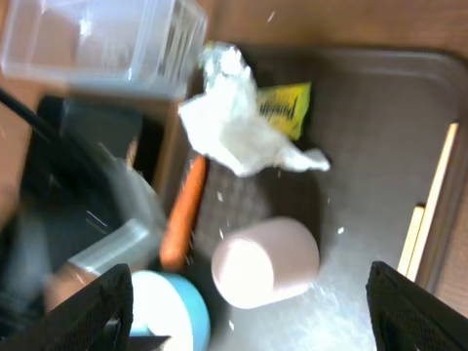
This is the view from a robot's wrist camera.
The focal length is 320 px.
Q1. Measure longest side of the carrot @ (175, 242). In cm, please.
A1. about 13.8 cm

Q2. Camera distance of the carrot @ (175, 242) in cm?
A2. about 35.8 cm

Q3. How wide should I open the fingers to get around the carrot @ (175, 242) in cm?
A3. about 2.7 cm

